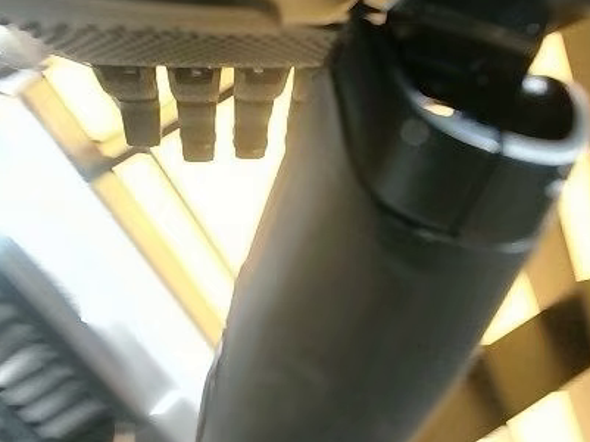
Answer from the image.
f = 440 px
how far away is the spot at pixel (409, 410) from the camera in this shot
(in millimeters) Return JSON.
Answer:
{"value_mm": 74}
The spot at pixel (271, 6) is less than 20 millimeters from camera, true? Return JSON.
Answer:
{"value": false}
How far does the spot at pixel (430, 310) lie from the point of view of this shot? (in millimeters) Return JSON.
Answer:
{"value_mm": 62}
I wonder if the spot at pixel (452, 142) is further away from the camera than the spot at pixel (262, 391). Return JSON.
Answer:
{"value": false}
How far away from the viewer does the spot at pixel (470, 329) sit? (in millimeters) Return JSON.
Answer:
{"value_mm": 67}
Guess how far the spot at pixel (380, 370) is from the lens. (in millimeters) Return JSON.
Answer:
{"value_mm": 68}
